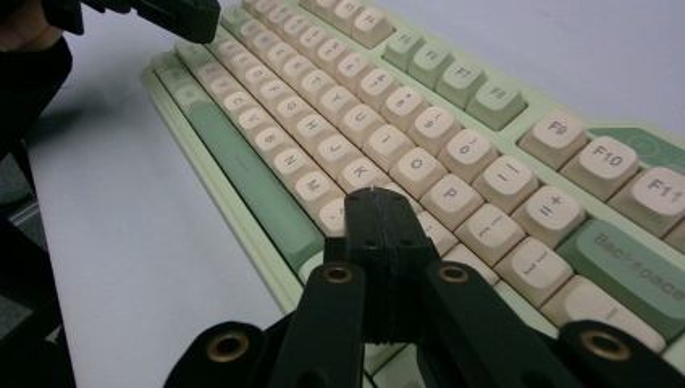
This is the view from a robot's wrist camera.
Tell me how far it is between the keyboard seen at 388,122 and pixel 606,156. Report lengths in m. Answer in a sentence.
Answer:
Going straight from the keyboard seen at 388,122 to pixel 606,156 covers 0.085 meters.
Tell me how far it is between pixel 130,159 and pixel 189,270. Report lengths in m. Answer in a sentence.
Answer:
Going straight from pixel 130,159 to pixel 189,270 covers 0.102 meters.
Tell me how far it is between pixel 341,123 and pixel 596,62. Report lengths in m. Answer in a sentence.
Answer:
Going straight from pixel 341,123 to pixel 596,62 covers 0.149 meters.
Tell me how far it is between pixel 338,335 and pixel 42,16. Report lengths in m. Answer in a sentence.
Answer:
Going straight from pixel 338,335 to pixel 42,16 covers 0.261 meters.
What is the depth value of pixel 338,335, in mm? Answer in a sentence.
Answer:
The estimated depth of pixel 338,335 from the camera is 53 millimeters.
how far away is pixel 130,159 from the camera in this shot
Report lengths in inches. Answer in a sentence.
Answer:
The z-distance from the camera to pixel 130,159 is 9.0 inches.
